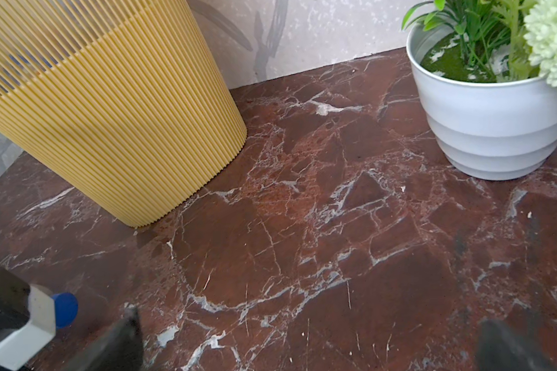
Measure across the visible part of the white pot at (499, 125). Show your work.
Physical size ≈ 11.4 cm
Edge pixels: (416, 84), (556, 145)
Apparent size = √((556 - 416)² + (145 - 84)²) = 153 px
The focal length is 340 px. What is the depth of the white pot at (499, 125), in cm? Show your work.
Depth = focal length × physical size / apparent size = 340 × 11.4 / 153 = 25.3 cm
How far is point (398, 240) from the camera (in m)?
0.293
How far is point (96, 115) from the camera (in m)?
0.334
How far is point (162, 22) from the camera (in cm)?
33.3
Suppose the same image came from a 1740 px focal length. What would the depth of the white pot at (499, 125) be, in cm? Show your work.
Depth = focal length × physical size / apparent size = 1740 × 11.4 / 153 = 129.6 cm
